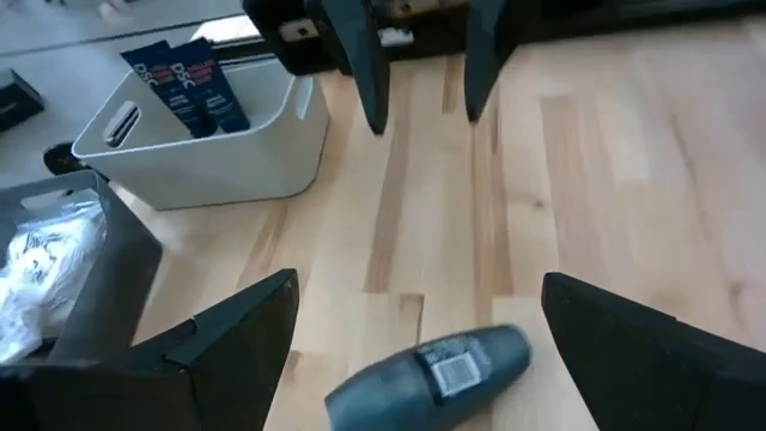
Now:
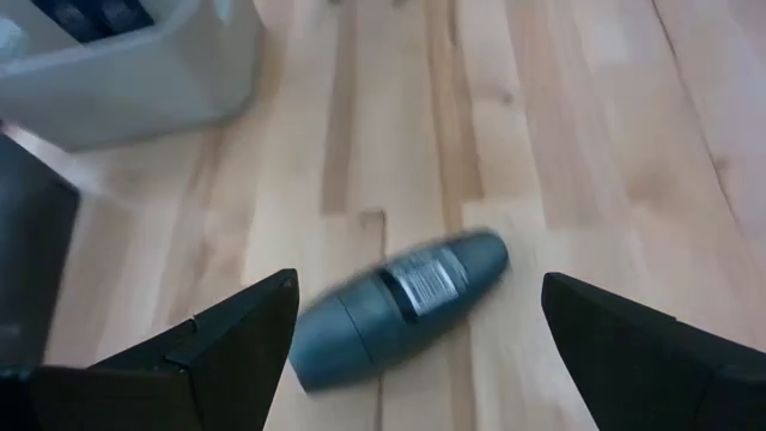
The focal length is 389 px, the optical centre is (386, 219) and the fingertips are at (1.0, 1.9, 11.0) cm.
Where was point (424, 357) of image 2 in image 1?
out of view
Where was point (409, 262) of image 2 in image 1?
[442, 349]
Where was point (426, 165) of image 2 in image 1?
[463, 259]
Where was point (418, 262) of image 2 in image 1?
[449, 350]
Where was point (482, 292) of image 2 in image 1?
[505, 387]
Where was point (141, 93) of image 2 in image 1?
[229, 173]
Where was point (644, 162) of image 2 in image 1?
[662, 279]
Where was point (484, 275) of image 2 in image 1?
[507, 368]
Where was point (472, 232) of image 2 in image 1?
[499, 326]
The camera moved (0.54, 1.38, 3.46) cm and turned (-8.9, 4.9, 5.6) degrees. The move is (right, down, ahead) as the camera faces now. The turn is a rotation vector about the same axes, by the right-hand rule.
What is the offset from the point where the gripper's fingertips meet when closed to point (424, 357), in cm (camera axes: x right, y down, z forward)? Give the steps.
Same point in image 1: out of view, so can't triangulate
Estimated depth ≈ 18.7 cm
Right of the camera = (x − centre x) × depth ÷ focal length = (424 − 386) × 18.7 ÷ 389 = 1.8 cm
Down from the camera = (y − centre y) × depth ÷ focal length = (357 − 219) × 18.7 ÷ 389 = 6.6 cm
From the fingertips = (right, down, depth) − fingertips = (1.8, 6.6, 18.7) − (1.0, 1.9, 11.0) = (0.8, 4.7, 7.7) cm
Between the fingers? no
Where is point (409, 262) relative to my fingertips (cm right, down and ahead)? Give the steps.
Same point in image 1: (442, 349)
Lens distortion: small
Without the rotation = (442, 349) rotated by (8.9, -4.9, -5.6) degrees = (416, 280)
Parallax in y = 280 − 262 = 18 px
Pixels from centre = 280 − 219 = 61 px
Depth = (focal length × move down − pixels from centre × move ahead) ÷ parallax = (389 × 1.38 − 61 × 3.46) ÷ 18 = (536.82 − 211.06) ÷ 18 = 325.76 ÷ 18 = 18.1 cm
Right of the camera = (x − centre x) × depth ÷ focal length = (409 − 386) × 18.1 ÷ 389 = 1.1 cm
Down from the camera = (y − centre y) × depth ÷ focal length = (262 − 219) × 18.1 ÷ 389 = 2.0 cm
From the fingertips = (right, down, depth) − fingertips = (1.1, 2.0, 18.1) − (1.0, 1.9, 11.0) = (0.1, 0.1, 7.1) cm
Between the fingers? no
